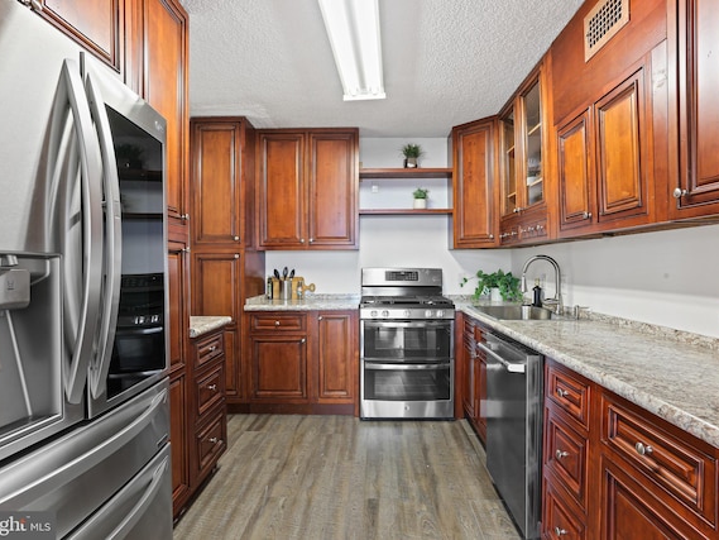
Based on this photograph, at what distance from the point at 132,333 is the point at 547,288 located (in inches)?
108

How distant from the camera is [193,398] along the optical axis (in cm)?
194

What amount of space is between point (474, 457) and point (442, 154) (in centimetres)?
274

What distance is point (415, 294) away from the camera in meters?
3.61

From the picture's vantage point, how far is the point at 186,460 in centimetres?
188

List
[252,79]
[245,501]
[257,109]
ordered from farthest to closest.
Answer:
[257,109]
[252,79]
[245,501]

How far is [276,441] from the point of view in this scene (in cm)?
272

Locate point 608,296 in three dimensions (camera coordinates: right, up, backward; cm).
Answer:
(140, -15, -203)

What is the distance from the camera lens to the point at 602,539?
1.14m

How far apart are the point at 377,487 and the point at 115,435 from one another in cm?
153

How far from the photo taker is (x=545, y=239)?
86.2 inches

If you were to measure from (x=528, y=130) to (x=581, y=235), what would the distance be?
3.28 ft

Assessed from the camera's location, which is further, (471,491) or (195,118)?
(195,118)

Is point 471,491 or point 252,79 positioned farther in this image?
point 252,79

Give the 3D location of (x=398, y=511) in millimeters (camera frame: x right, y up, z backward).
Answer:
(203, -1241, -1908)

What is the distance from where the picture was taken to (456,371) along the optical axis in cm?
303

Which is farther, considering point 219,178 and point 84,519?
point 219,178

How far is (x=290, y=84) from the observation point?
2.60 meters

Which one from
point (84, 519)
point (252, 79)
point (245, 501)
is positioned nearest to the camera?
point (84, 519)

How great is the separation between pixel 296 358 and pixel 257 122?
208cm

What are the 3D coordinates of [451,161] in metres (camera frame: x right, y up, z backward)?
(0.88, 1.03, -3.50)

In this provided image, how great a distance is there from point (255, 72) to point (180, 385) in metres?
1.95

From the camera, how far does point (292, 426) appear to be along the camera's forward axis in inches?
118
